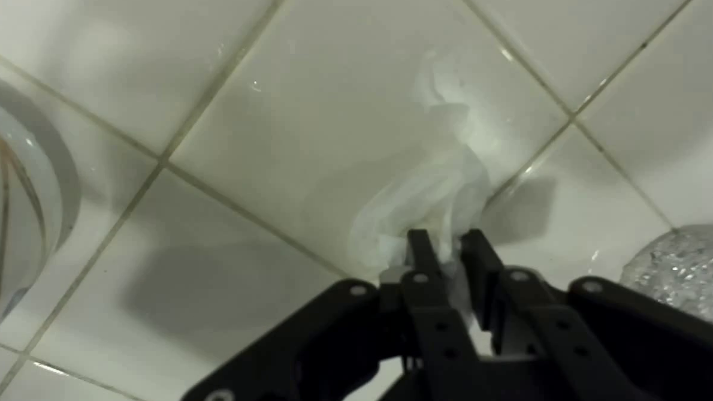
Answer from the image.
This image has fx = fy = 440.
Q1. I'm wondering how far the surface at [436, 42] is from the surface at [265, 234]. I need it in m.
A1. It comes to 0.098 m.

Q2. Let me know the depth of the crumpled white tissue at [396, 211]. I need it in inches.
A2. 6.6 in.

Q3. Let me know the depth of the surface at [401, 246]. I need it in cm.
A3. Its depth is about 16.9 cm.

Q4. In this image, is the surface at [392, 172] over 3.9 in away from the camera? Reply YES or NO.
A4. YES

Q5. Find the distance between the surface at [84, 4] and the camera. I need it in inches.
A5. 5.4 in, roughly.

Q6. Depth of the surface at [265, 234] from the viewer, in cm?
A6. Looks like 17.9 cm.

